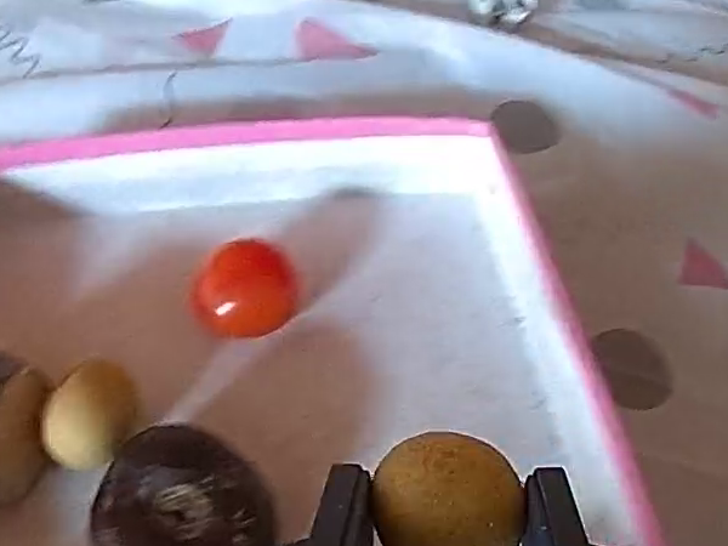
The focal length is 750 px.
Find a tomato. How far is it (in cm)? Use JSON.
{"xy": [243, 286], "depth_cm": 19.5}
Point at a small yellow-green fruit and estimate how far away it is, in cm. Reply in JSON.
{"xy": [445, 500], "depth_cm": 10.6}
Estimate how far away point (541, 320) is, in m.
0.211
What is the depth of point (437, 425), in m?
0.201
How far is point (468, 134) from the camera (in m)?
0.242
